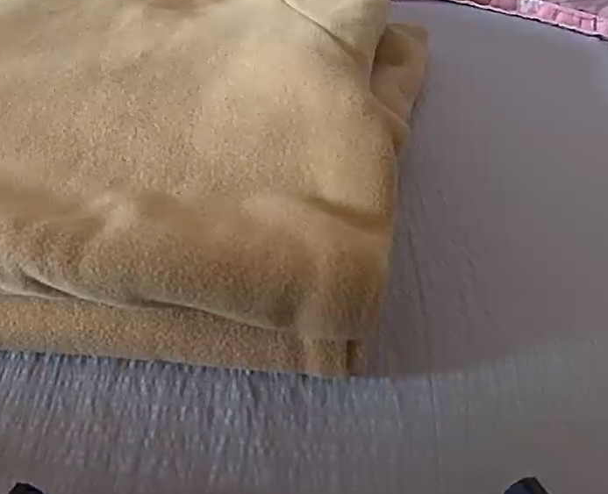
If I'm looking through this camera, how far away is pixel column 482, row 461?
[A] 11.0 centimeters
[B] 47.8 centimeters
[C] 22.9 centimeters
[A]
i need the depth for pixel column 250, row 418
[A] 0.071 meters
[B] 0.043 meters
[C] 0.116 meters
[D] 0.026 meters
[C]
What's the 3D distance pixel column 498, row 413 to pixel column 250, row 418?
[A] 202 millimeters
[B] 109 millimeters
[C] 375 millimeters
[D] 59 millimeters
[D]
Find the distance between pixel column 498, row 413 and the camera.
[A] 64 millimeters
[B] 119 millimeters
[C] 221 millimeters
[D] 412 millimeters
[B]
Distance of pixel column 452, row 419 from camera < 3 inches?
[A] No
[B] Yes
[A]
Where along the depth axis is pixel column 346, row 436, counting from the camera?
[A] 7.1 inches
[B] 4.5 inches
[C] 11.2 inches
[B]
